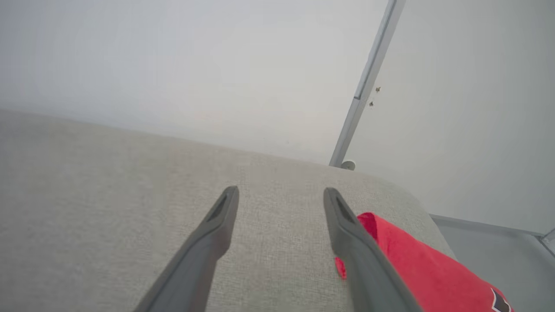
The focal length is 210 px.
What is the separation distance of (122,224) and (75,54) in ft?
1.59

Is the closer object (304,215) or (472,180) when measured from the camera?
(304,215)

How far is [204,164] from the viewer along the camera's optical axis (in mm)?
346

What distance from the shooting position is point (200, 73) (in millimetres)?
492

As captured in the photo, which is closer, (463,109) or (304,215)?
(304,215)

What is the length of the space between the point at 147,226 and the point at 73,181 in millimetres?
131

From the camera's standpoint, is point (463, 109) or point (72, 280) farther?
point (463, 109)

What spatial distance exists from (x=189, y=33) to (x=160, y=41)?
0.07m

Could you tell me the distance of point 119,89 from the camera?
511 millimetres

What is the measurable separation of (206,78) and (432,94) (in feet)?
1.93

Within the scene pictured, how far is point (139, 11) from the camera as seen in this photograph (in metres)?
0.42

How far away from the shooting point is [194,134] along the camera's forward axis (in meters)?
0.57

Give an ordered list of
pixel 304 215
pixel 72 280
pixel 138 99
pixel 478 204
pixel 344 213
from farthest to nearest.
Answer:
pixel 478 204 > pixel 138 99 > pixel 304 215 > pixel 72 280 > pixel 344 213

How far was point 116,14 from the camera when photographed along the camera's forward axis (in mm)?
425

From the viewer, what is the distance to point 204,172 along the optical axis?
0.33m

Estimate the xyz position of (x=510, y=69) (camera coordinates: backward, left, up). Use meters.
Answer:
(-0.527, -0.613, 0.227)

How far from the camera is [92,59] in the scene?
47.3 cm

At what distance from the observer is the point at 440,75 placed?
0.54 meters

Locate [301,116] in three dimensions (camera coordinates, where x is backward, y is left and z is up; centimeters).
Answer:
(-55.0, -6.4, 10.2)

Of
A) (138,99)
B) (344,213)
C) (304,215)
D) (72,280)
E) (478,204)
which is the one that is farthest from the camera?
(478,204)

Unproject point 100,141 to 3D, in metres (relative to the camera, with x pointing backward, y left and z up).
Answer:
(-0.355, 0.301, 0.025)

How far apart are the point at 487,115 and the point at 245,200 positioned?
0.72 m

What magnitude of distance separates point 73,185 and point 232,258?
22.6 cm
